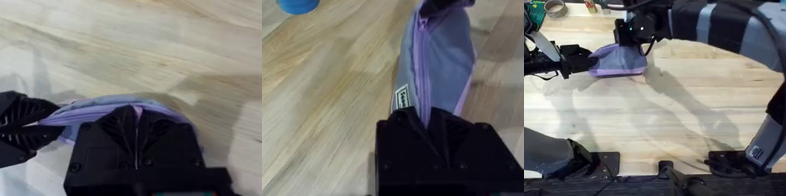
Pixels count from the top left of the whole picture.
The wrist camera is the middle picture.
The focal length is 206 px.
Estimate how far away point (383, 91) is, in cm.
30.0
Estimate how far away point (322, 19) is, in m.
0.375
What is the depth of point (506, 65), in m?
0.322
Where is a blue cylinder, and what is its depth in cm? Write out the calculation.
Pixel: (297, 1)
Opposite edges: (278, 3), (318, 3)
Size in the image = 318 − 278 = 40 px
Physical size ≈ 7.1 cm
Depth = focal length × physical size ÷ size in the image = 206 × 7.1 ÷ 40 = 36.6 cm
